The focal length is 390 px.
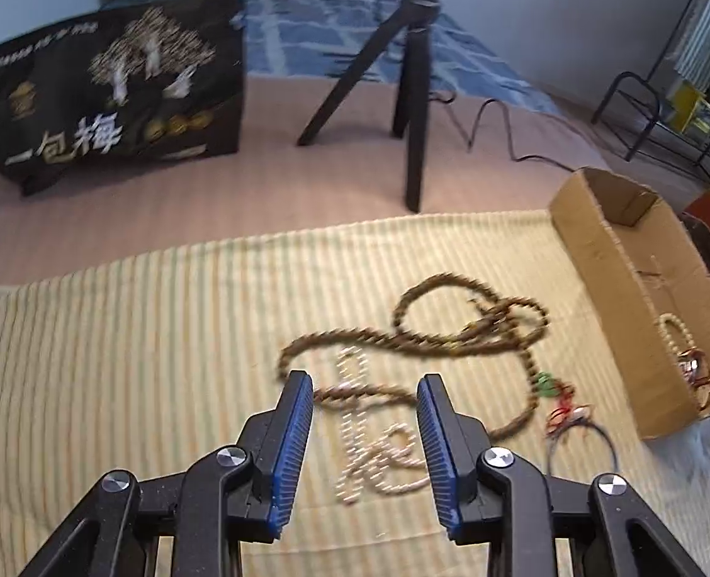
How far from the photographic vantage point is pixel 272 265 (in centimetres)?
25.9

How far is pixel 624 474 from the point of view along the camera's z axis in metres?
0.214

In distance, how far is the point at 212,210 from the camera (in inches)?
11.08

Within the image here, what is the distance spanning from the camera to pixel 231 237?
0.269m

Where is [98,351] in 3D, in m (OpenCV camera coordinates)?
(-0.154, 0.038, 0.194)

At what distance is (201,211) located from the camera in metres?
0.278

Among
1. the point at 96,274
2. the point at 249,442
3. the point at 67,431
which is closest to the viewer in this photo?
the point at 249,442

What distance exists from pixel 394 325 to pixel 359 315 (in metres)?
0.024

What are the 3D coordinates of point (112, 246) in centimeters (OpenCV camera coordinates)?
(-17.5, -3.0, 24.0)

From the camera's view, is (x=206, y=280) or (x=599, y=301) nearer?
(x=206, y=280)

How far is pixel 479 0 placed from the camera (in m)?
1.284

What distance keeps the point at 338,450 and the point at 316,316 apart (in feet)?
0.278

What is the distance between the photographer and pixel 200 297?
23.2 centimetres

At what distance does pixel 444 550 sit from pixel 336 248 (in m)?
0.210

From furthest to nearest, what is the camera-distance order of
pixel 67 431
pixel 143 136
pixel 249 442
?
pixel 143 136 → pixel 67 431 → pixel 249 442

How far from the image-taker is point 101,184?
272 millimetres

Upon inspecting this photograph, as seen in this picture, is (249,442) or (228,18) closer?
(249,442)

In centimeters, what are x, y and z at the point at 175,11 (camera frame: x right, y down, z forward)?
(-13.6, -20.8, 21.4)

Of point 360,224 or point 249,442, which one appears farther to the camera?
point 360,224

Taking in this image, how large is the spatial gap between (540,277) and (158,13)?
14.89 inches

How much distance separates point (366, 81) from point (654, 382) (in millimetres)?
507

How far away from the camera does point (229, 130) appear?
304mm

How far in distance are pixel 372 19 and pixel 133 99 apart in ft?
2.399
